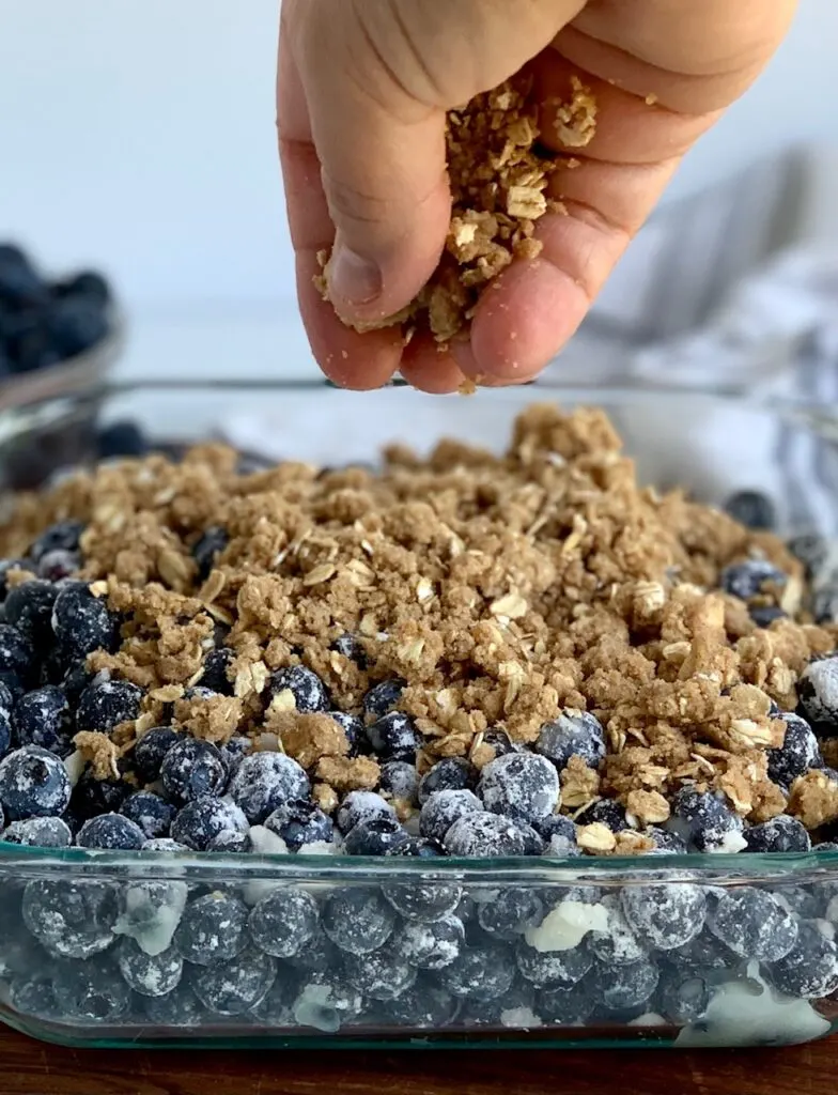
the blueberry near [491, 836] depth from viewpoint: 29cm.
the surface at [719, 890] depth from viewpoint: 29cm.
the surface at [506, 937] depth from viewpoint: 29cm.
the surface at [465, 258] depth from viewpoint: 30cm.
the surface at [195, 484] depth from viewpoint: 38cm.
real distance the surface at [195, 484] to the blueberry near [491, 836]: 12cm.
